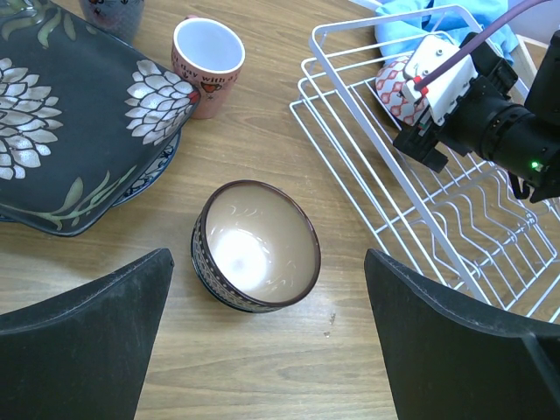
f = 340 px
Input: To line the gripper up with the black plate at (61, 131) along the image's horizontal axis, should it move left or right?
[A] right
[B] left
Output: [B]
Input: Camera directions only: what left/right, up/down and forward/back move takes the black plate at (61, 131) to the brown bowl at (255, 245)?
[A] right 16 cm, then down 10 cm, then forward 3 cm
[B] left 16 cm, then down 10 cm, then forward 3 cm
[C] right 16 cm, then up 10 cm, then forward 3 cm
[D] left 16 cm, then up 10 cm, then forward 3 cm
Output: [A]
